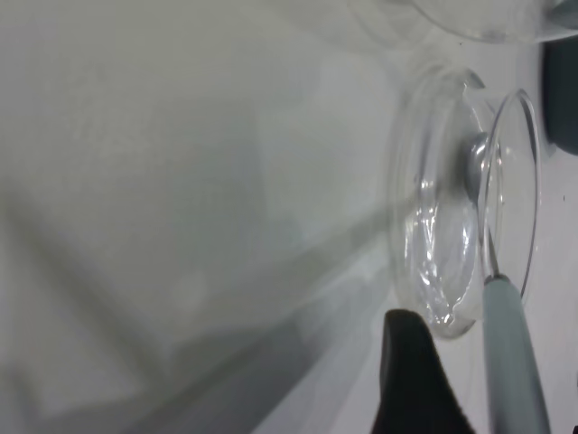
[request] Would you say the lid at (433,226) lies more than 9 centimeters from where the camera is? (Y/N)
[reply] Y
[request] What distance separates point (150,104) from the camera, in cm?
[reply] About 9.1 centimeters from the camera.
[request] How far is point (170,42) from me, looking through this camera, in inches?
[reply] Looks like 3.7 inches.
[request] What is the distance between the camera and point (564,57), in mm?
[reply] The depth is 318 millimeters.
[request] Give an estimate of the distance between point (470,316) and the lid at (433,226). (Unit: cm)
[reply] That's roughly 5.8 centimeters.
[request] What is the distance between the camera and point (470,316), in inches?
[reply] Point (470,316) sits about 9.3 inches away.
